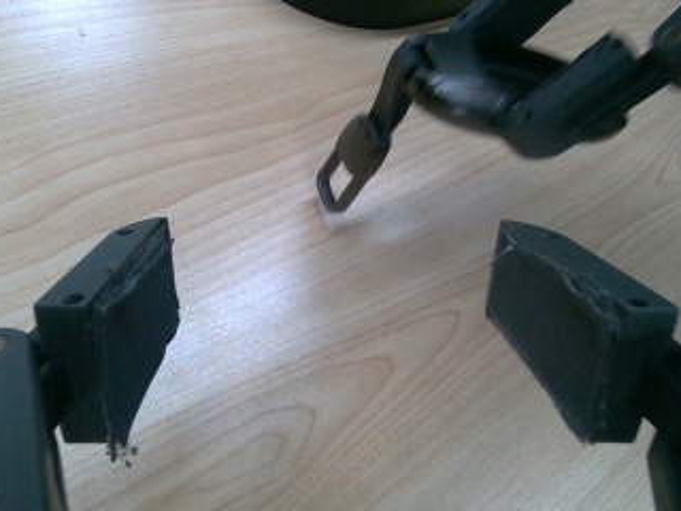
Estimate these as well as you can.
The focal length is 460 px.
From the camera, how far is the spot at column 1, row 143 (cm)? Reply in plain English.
Maybe 17.3 centimetres.
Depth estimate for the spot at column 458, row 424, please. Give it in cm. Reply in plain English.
Roughly 17.3 centimetres.
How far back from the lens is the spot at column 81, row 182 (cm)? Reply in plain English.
Around 17.5 centimetres.
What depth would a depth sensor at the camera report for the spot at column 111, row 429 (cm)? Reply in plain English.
I'd estimate 7.5 centimetres.
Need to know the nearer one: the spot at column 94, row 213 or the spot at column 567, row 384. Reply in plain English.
Should be the spot at column 567, row 384.
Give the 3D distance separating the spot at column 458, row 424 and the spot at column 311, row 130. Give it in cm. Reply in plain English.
I'd say 14.7 centimetres.
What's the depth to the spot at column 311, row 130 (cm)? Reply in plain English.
About 22.7 centimetres.
